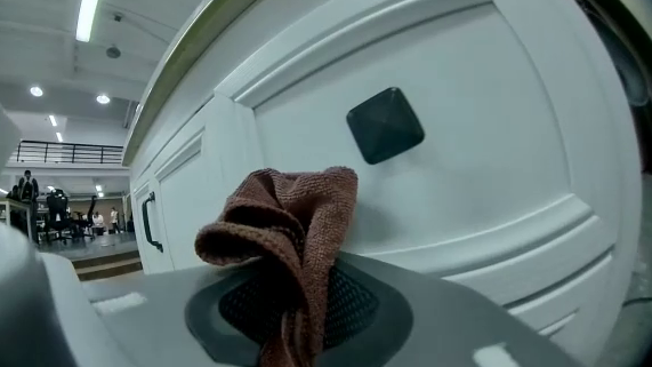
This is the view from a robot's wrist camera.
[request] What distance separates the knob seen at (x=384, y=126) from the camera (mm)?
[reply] 77
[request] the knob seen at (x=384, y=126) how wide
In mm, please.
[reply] 31
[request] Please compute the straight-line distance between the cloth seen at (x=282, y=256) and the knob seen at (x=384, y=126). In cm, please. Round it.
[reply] 8
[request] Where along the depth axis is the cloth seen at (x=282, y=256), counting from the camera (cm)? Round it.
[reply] 7
